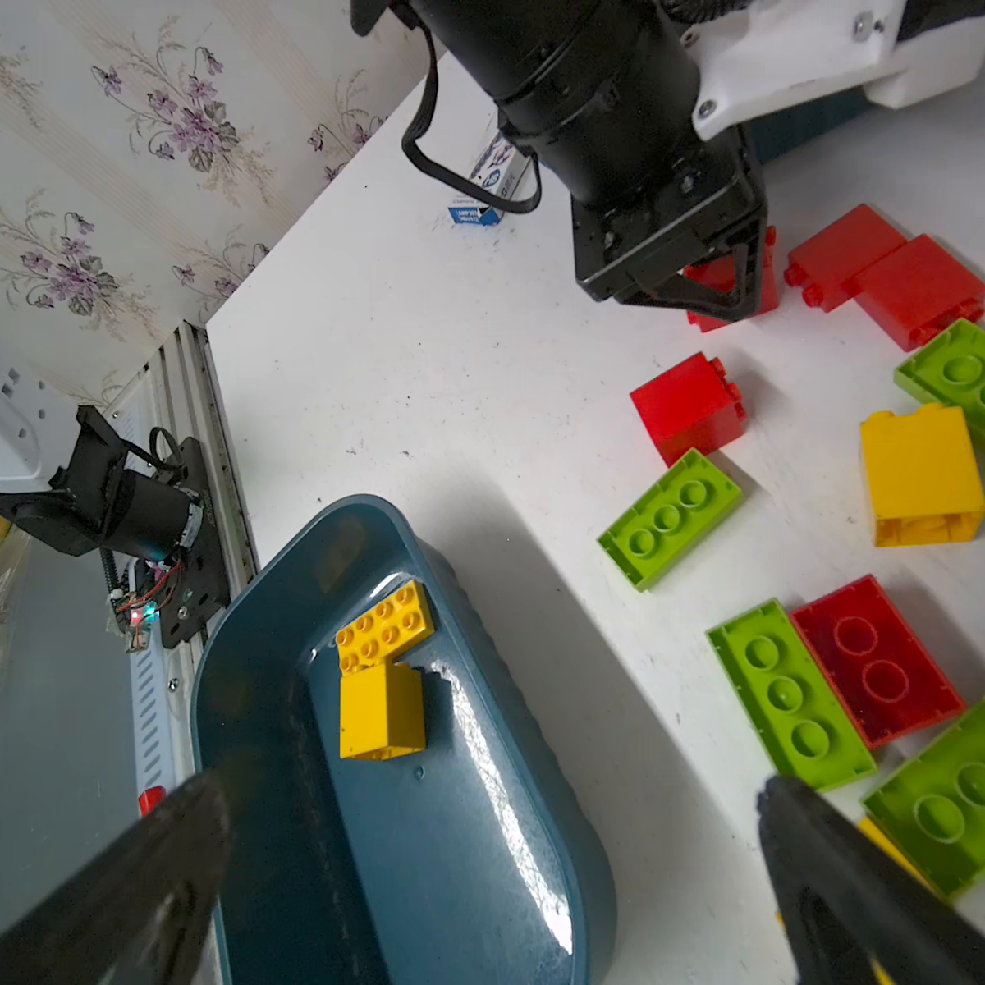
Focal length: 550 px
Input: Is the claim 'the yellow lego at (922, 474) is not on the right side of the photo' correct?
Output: no
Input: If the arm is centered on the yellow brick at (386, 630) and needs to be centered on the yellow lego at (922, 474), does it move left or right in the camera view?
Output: right
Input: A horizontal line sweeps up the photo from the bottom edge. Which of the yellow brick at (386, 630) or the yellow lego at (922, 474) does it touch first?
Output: the yellow brick
